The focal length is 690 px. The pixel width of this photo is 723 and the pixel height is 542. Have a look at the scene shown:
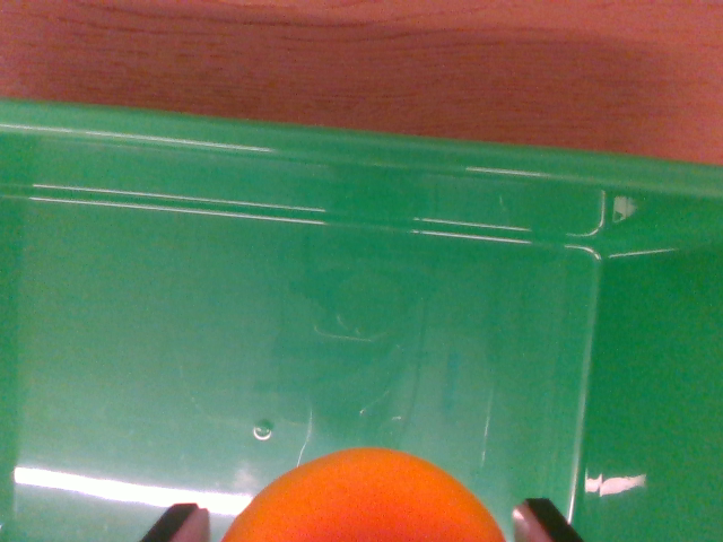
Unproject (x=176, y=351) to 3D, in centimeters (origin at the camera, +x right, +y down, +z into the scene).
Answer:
(-10.2, 4.0, 37.4)

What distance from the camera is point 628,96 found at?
0.364 m

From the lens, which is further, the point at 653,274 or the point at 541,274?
the point at 541,274

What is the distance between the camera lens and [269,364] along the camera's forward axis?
0.375m

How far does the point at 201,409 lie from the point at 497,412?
161 mm

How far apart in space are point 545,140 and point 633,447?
16.1 centimetres

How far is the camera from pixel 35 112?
0.768ft

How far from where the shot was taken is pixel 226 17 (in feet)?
1.184

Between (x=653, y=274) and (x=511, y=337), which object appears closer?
(x=653, y=274)

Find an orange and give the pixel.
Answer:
[364,504]

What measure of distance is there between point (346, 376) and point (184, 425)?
0.092 m

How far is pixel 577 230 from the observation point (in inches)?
14.38

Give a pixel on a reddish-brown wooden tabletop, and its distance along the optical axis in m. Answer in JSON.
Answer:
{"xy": [362, 57], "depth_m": 0.362}

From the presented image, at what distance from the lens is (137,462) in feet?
1.245

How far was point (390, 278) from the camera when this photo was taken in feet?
1.214

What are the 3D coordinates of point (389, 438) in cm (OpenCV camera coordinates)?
(1.3, 8.8, 37.9)

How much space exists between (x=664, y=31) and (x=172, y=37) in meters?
0.256

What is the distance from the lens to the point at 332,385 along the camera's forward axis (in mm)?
376

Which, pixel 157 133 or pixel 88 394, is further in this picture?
pixel 88 394

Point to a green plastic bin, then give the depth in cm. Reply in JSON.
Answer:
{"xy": [339, 169], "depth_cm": 25.5}
